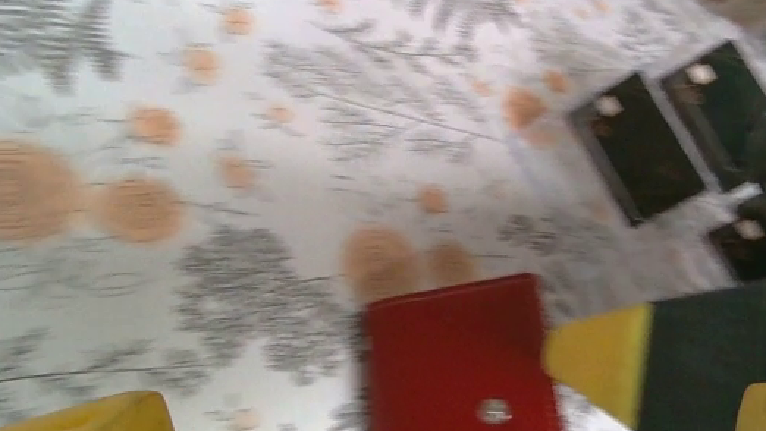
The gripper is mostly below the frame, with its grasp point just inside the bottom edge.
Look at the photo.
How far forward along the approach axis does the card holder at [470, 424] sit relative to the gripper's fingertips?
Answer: To be level with the card holder at [470, 424], the gripper must still advance 87 mm.
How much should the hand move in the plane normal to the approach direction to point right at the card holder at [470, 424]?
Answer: The alignment correction needed for the card holder at [470, 424] in the gripper's own frame is 8 mm right and 95 mm down.
